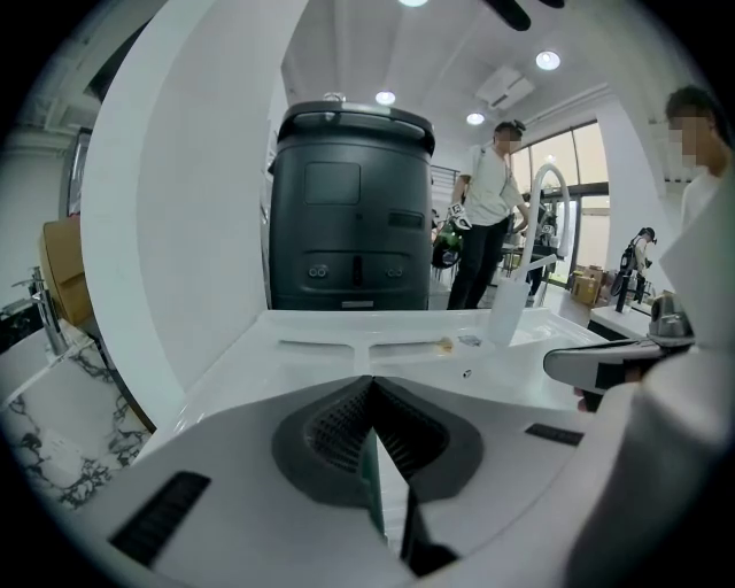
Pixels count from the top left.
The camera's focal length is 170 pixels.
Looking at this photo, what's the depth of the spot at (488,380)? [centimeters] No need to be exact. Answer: 25 centimetres
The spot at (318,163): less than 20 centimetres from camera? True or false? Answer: false
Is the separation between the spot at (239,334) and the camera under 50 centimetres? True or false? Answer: true
